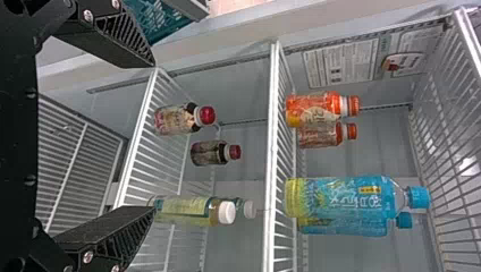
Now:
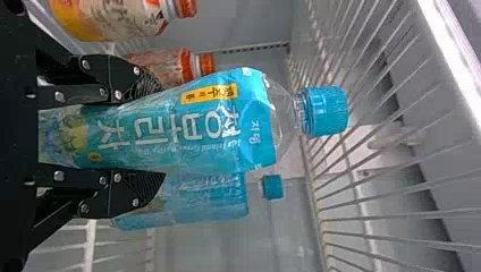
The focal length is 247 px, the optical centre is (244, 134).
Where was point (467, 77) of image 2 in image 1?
out of view
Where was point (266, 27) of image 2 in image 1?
[392, 95]
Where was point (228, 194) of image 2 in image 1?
[374, 223]
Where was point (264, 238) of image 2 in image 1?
[389, 256]
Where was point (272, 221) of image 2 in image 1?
[396, 244]
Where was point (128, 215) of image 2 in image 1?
[309, 225]
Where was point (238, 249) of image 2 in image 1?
[368, 261]
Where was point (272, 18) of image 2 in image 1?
[398, 90]
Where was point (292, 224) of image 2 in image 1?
[414, 250]
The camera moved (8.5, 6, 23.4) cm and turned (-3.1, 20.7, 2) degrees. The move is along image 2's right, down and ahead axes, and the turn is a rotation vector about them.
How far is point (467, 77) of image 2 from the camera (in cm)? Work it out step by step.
In image 1: out of view, so can't triangulate
Depth by eye ~ 11.5 cm
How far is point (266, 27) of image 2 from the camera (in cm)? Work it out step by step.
In image 1: (392, 95)
Lens distortion: small
Corrected for the turn = (392, 95) rotated by (3.1, -20.7, -2) degrees = (288, 84)
Parallax in y = 84 - 27 = 57 px
Pixels from centre = 84 - 134 = -50 px
Depth = (focal length * move down - pixels from centre * move ahead) / parallax = (247 * 6 - (-50) * 23.4) / 57 = (1482 - (-1170)) / 57 = 2652 / 57 = 46.5 cm
